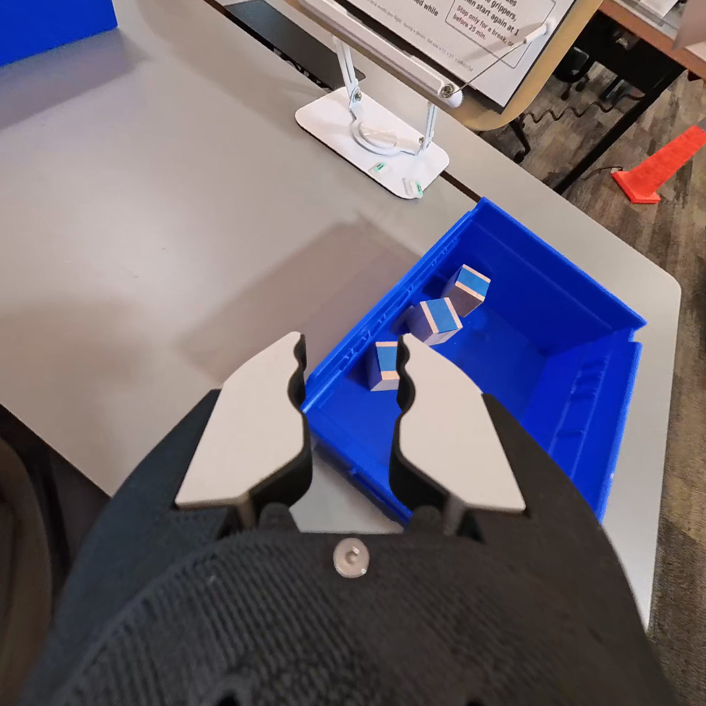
<question>Find the depth of the white stand at x=374, y=145.
A: 189.0 cm
B: 45.8 cm
C: 93.0 cm</question>
<answer>B: 45.8 cm</answer>
<question>Measure how far the white stand at x=374, y=145 and the instruction board at x=477, y=34 are from each other.
A: 19.4 cm
B: 11.5 cm</question>
<answer>A: 19.4 cm</answer>
<question>Estimate the real-world distance between the orange cone at x=665, y=168 and the grey table at x=172, y=229.
A: 631.5 cm
B: 149.1 cm
C: 72.4 cm
D: 306.8 cm</question>
<answer>D: 306.8 cm</answer>
<question>How far does the camera sit from the instruction board at x=477, y=34?
A: 14.1 cm
B: 57.7 cm
C: 116.5 cm
D: 28.5 cm</question>
<answer>D: 28.5 cm</answer>
<question>checking depth order, point x=152, y=60 or point x=32, y=449 nearer the camera?
A: point x=152, y=60
B: point x=32, y=449</question>
<answer>B: point x=32, y=449</answer>
<question>I want the one farther from the camera, the grey table at x=172, y=229 or the orange cone at x=665, y=168.
A: the grey table
B: the orange cone</question>
<answer>B: the orange cone</answer>
